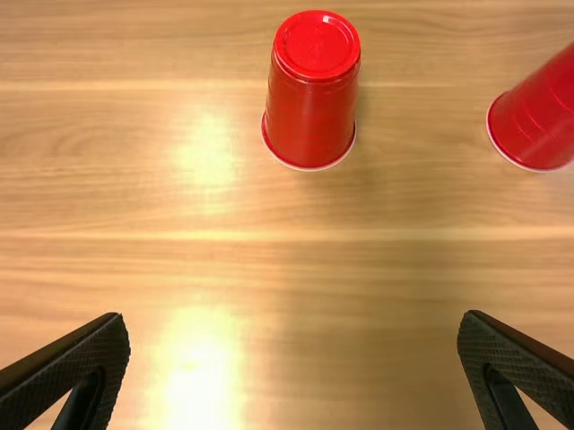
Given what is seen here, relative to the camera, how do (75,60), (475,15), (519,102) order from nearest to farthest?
(519,102), (75,60), (475,15)

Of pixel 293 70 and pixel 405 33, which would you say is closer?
pixel 293 70

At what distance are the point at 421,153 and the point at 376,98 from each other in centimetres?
7.5

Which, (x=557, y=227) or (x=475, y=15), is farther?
(x=475, y=15)

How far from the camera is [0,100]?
358 millimetres

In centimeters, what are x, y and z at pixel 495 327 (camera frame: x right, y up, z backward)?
(4.3, -2.4, -7.2)

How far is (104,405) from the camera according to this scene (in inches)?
2.83

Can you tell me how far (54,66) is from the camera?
1.217ft

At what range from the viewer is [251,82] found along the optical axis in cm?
36.8

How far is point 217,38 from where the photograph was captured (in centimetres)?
38.4

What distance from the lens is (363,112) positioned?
14.14 inches

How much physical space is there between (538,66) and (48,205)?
0.524 m

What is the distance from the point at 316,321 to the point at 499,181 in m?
0.223

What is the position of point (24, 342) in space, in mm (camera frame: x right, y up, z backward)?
(-223, -109, -291)

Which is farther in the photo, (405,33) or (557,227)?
(405,33)

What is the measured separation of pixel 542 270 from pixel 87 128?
1.493ft

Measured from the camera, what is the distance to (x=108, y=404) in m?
0.074

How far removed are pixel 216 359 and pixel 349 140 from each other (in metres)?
0.228

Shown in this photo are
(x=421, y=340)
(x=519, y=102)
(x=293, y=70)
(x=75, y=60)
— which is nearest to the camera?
(x=293, y=70)

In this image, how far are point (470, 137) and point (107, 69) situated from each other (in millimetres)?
386

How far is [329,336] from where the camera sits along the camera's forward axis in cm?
29.6

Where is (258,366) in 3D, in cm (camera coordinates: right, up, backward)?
(-2.6, -12.7, -28.8)

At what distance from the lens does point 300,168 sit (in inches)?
13.37
